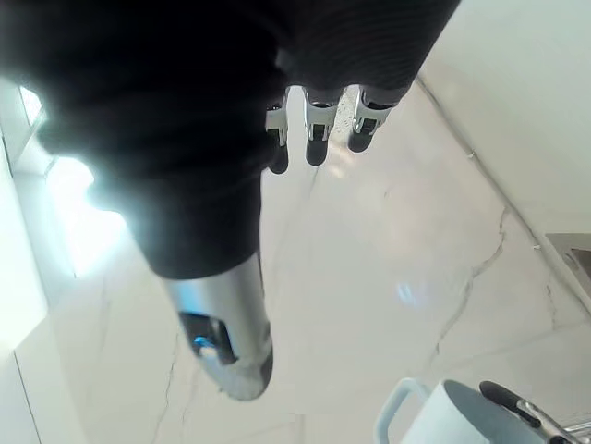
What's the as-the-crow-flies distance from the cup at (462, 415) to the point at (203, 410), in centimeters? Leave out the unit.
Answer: 61.7
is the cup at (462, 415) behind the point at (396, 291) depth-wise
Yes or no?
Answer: no
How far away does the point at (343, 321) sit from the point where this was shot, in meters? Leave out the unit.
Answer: 0.677
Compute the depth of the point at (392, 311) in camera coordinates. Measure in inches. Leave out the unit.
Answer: 24.9
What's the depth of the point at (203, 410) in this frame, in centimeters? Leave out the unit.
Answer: 62.3
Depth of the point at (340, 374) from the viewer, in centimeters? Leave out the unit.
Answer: 67.3
